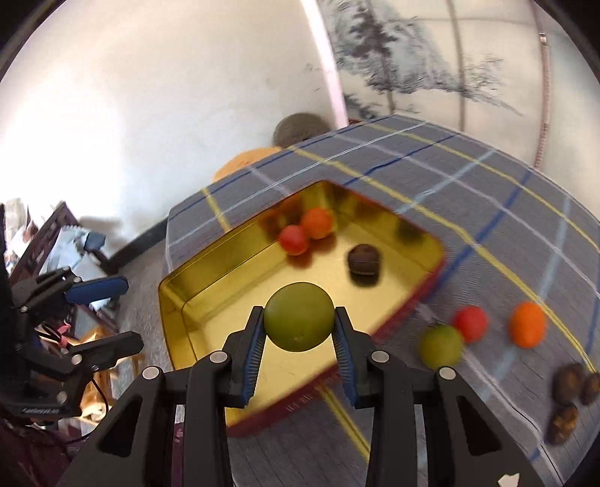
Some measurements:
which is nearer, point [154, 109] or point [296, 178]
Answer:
point [296, 178]
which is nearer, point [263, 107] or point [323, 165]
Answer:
point [323, 165]
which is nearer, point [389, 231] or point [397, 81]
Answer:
point [389, 231]
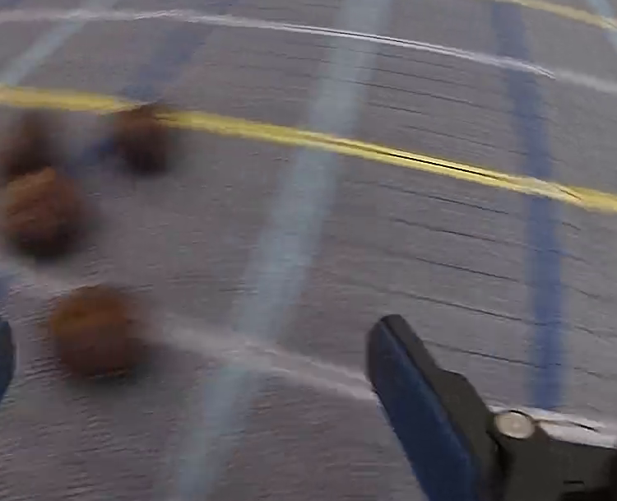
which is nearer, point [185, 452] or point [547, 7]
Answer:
point [185, 452]
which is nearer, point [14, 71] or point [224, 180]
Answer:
point [224, 180]
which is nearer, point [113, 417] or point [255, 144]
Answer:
point [113, 417]
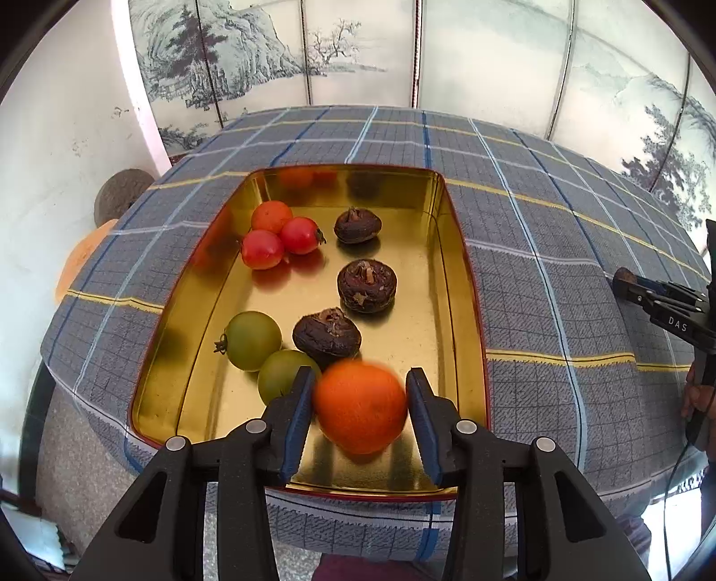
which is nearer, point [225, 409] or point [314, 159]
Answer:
point [225, 409]
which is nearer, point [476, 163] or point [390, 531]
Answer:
point [390, 531]
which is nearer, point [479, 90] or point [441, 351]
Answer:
point [441, 351]
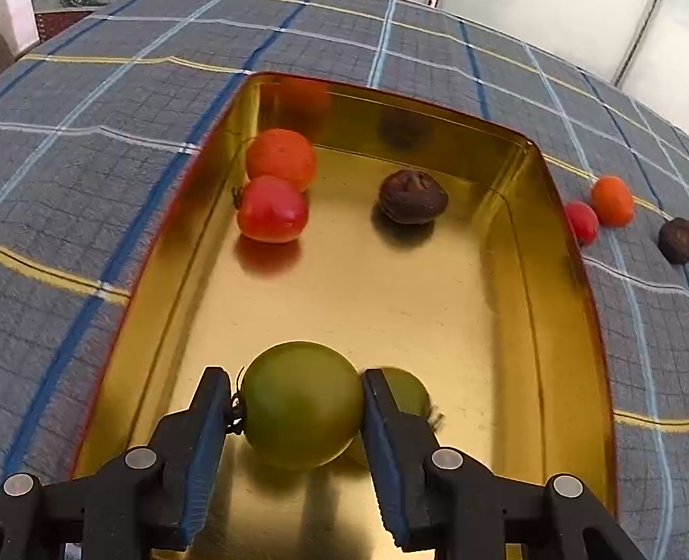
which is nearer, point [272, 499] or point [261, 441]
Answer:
point [261, 441]
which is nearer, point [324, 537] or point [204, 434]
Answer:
point [204, 434]
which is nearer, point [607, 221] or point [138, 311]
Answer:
point [138, 311]
